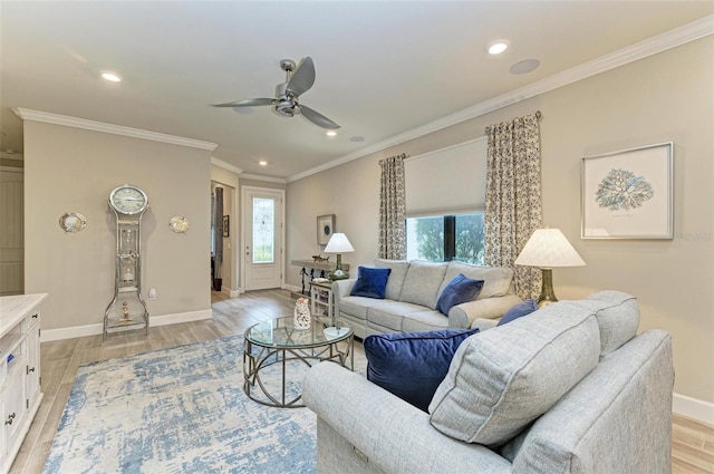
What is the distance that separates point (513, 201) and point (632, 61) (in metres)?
1.40

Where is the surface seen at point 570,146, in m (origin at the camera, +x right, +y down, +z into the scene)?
(1.96, -0.83, 2.97)

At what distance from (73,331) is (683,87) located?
6.73 metres

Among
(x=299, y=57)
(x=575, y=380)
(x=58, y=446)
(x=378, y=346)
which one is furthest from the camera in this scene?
(x=299, y=57)

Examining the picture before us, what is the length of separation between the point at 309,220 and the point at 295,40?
4.79 meters

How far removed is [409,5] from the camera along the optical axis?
81.7 inches

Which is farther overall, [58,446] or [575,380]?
[58,446]

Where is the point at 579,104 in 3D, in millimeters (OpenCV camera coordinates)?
(2006, -1196, 2916)

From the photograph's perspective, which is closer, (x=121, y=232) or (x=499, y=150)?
(x=499, y=150)

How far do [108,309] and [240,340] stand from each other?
1778 millimetres

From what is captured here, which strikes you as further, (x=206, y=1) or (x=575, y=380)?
(x=206, y=1)

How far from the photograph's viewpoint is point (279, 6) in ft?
6.82

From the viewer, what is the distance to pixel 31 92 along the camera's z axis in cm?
333

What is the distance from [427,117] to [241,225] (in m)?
4.85

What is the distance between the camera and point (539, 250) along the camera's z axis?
104 inches

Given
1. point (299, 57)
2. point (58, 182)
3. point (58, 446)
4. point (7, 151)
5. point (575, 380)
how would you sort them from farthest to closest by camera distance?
point (7, 151)
point (58, 182)
point (299, 57)
point (58, 446)
point (575, 380)

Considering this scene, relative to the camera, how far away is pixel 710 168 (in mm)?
2281

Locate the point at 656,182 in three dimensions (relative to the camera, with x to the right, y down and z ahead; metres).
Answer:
(2.31, -0.42, 2.49)

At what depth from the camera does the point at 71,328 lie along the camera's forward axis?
4.16m

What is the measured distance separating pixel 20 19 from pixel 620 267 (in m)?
4.84

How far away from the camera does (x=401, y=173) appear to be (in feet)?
15.3

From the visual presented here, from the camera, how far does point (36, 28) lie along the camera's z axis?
90.8 inches

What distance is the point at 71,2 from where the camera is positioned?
2062 millimetres
